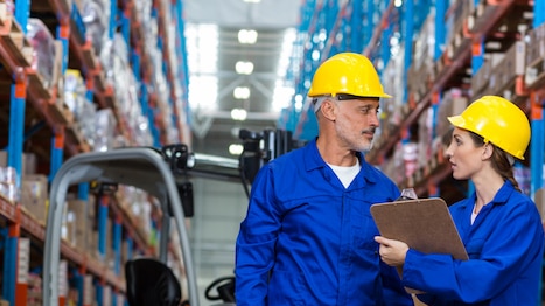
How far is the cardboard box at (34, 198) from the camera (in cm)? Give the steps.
Edges: (41, 174), (38, 220)
True size ≈ 34.8 cm
Size in pixels = √((41 - 38)² + (220 - 174)²) = 46 px
Focal length ≈ 1090 px
Depth = focal length · true size / size in pixels = 1090 · 34.8 / 46 = 824.6 cm
